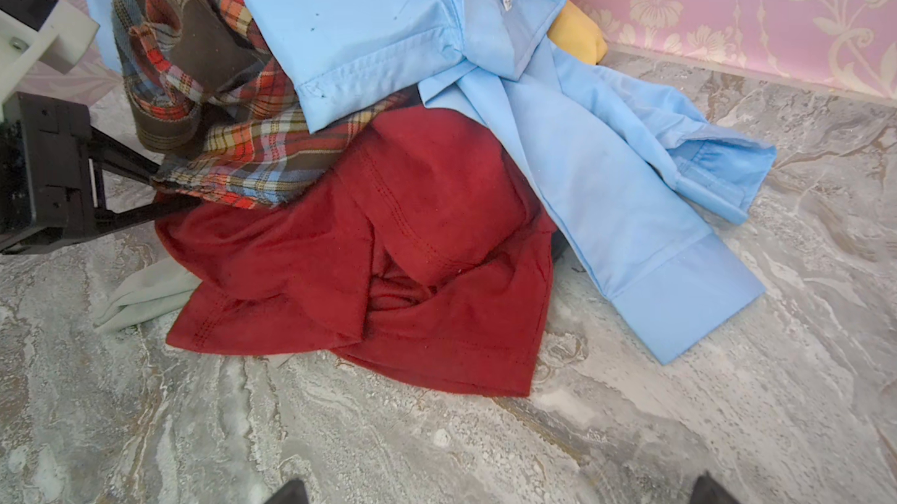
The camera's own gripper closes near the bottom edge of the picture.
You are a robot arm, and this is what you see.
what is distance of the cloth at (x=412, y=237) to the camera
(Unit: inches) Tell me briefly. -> About 10.8 inches from the camera.
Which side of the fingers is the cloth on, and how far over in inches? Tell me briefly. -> Best guess: 2.0 inches to the left.
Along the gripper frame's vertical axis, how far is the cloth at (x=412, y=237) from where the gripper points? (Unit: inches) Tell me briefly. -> Move the gripper 0.9 inches down.
